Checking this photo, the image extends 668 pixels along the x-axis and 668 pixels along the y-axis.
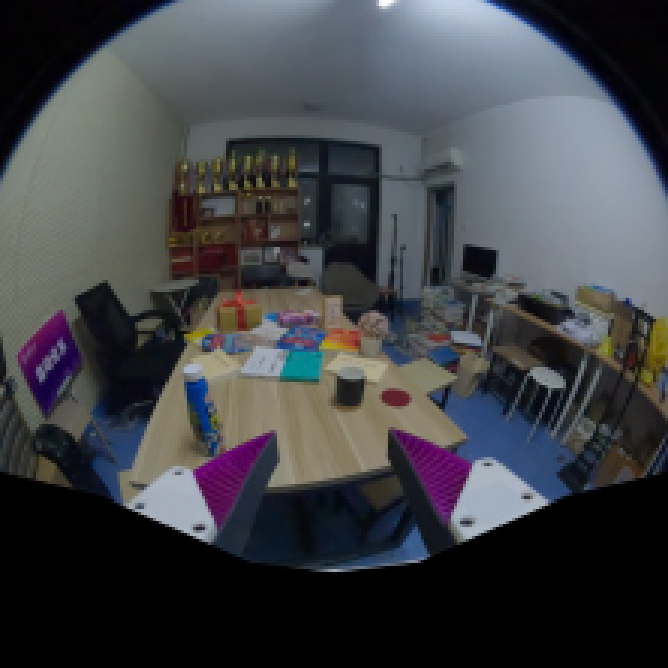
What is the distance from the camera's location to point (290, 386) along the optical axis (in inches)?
32.36

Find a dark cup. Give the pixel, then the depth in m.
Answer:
(350, 389), 0.701 m

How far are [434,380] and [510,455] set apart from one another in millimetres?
873

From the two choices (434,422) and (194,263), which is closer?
(434,422)

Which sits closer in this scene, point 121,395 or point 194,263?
point 121,395

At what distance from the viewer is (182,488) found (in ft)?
0.243

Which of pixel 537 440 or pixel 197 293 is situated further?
pixel 197 293

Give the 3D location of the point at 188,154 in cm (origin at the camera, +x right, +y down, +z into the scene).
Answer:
(-209.1, -255.0, 261.9)

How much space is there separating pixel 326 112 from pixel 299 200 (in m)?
1.457

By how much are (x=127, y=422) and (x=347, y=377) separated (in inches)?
76.43

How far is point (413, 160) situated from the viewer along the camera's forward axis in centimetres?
353.8

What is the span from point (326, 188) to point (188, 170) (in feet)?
6.781

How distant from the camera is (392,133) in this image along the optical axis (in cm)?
326.3

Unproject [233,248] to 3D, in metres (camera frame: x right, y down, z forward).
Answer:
(-1.401, -1.189, 3.331)

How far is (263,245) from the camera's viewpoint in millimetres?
3462

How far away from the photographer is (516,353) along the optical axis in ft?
5.934

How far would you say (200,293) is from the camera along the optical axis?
117.48 inches

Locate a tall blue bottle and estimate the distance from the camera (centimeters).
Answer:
(203, 407), 47.2 centimeters

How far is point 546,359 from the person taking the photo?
1609 millimetres
